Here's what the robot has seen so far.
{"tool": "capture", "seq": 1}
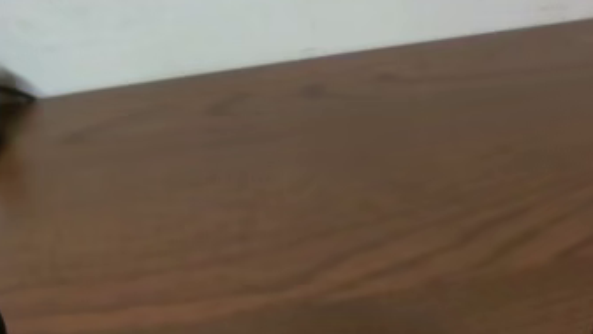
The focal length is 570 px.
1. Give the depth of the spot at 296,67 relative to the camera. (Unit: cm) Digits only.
59
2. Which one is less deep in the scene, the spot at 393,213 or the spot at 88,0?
spot at 393,213
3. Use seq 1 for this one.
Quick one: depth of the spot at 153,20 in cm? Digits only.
57
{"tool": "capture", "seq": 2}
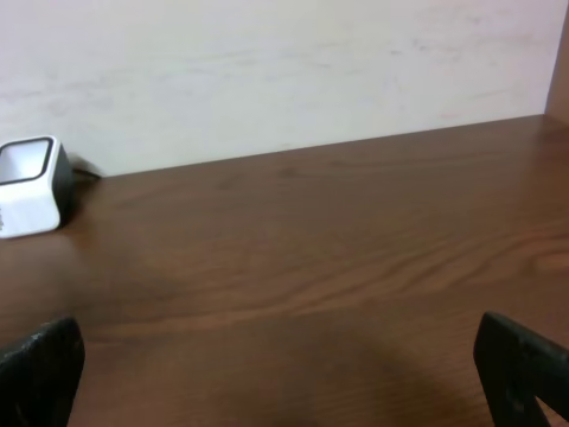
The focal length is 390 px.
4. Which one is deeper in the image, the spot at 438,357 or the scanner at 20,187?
scanner at 20,187
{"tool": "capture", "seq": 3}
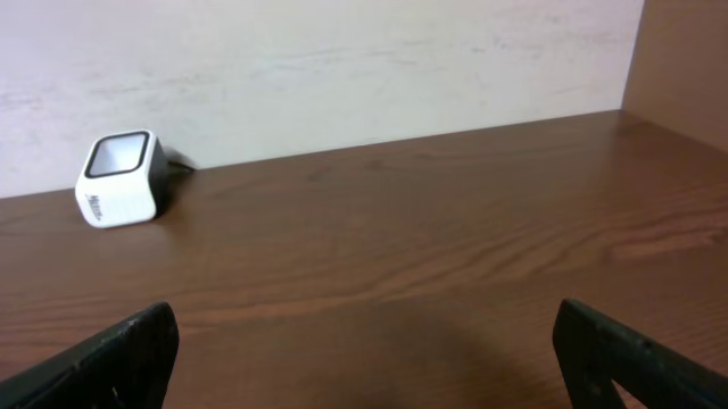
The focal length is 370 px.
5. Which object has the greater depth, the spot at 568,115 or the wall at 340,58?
spot at 568,115
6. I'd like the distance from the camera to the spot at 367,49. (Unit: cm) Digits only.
54
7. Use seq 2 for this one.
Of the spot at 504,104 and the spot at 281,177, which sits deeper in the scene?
spot at 504,104
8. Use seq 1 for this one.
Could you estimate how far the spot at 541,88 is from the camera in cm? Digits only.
51
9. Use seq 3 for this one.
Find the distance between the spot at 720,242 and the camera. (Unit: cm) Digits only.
34
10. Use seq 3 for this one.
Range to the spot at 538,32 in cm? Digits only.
56
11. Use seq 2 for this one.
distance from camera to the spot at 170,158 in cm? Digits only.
59
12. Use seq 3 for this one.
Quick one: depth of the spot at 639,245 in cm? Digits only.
35
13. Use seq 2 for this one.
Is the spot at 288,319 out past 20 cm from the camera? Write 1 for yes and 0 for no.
1
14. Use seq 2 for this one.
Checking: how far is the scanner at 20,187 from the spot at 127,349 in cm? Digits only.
27
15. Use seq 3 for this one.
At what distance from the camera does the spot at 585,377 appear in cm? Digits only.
8
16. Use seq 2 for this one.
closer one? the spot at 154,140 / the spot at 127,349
spot at 127,349
